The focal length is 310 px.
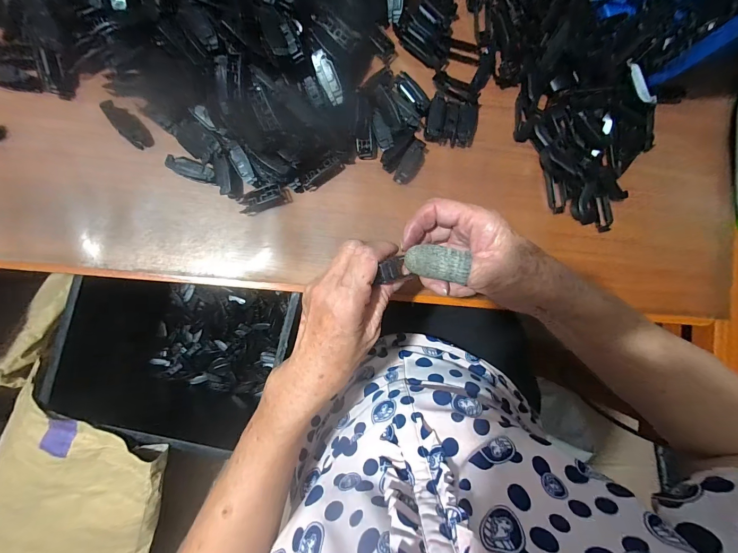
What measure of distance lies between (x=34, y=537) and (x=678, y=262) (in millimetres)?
1296

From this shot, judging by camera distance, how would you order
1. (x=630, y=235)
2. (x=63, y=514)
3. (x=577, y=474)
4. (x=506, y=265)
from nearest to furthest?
(x=506, y=265) → (x=577, y=474) → (x=630, y=235) → (x=63, y=514)

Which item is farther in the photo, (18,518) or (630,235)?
(18,518)

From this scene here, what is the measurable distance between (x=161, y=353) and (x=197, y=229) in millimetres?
672

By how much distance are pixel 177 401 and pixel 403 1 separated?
96.8 cm

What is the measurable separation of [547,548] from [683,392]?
0.152 m

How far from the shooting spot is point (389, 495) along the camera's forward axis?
9.63 inches

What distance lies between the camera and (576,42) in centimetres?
35.2

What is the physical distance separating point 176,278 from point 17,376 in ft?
2.258

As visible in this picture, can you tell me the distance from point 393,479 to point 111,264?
349 mm

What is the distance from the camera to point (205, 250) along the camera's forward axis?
0.340 metres

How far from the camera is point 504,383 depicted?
1.373 feet

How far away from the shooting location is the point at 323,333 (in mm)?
232

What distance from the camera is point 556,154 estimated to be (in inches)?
13.73

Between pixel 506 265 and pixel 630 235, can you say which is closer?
pixel 506 265

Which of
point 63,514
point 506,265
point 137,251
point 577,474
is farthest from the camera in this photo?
point 63,514

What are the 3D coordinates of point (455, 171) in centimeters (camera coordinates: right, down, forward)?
(9.9, -12.0, 36.0)

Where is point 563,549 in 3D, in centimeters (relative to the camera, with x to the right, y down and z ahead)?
(12.5, 17.5, 20.2)

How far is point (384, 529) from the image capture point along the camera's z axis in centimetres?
21.7

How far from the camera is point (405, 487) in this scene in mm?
259

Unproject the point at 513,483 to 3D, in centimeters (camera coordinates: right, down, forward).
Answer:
(11.0, 15.8, 23.9)

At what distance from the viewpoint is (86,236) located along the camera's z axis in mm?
329

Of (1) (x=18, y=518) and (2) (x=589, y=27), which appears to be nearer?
(2) (x=589, y=27)
